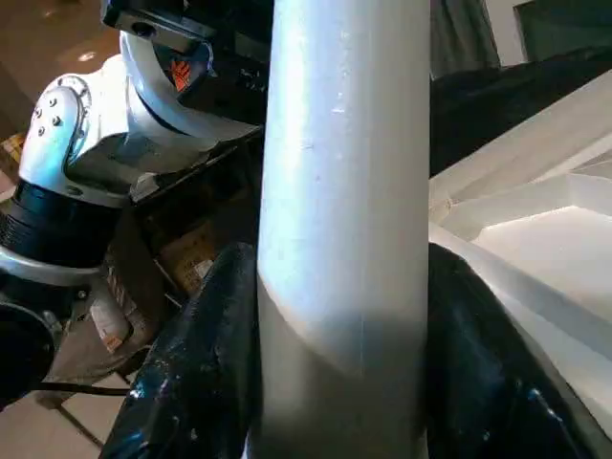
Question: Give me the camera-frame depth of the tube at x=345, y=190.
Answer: ~79 millimetres.

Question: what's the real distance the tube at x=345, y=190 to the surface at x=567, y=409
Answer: ~52 millimetres.

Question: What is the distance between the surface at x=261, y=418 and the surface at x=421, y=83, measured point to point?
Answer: ~82 millimetres.

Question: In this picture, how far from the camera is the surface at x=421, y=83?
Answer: ~86 millimetres.

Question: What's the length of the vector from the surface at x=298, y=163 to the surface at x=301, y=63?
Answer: ~24 millimetres.

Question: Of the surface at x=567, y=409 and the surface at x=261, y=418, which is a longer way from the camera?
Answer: The surface at x=261, y=418.

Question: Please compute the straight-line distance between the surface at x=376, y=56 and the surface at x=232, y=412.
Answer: ~77 millimetres.

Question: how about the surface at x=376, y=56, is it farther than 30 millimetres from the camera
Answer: Yes.

